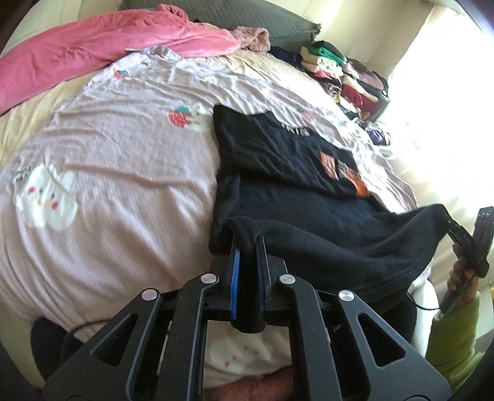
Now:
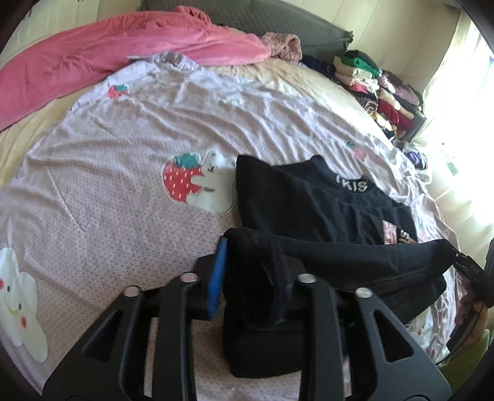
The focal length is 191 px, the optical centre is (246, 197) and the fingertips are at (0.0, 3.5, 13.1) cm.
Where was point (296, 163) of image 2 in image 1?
[251, 113]
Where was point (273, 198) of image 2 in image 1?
[235, 124]
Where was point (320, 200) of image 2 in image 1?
[265, 129]
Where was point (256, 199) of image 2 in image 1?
[224, 124]
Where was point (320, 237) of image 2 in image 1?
[266, 146]
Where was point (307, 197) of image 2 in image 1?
[256, 125]
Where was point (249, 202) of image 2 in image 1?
[220, 126]
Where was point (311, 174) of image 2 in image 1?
[261, 118]
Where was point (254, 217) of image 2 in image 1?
[224, 132]
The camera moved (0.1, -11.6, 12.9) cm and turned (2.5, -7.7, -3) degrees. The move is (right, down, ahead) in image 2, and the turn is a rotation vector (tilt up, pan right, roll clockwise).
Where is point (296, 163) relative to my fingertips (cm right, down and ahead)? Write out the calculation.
In image 1: (251, 113)
Lens distortion: too large to triangulate
Depth: about 27.1 cm
Right of the camera: about 7.3 cm
Down from the camera: about -5.0 cm
From the fingertips = (right, down, depth) - fingertips = (7.3, -5.0, 27.1) - (0.0, 3.5, 13.1) = (7.3, -8.5, 14.0) cm
Would closing now pinch that exact spot? no
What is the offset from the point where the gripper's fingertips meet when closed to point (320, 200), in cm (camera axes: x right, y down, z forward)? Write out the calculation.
In image 1: (265, 129)
Lens distortion: too large to triangulate
Depth: about 22.0 cm
Right of the camera: about 8.9 cm
Down from the camera: about 0.4 cm
From the fingertips = (right, down, depth) - fingertips = (8.9, 0.4, 22.0) - (0.0, 3.5, 13.1) = (8.9, -3.1, 8.9) cm
Would closing now pinch that exact spot? no
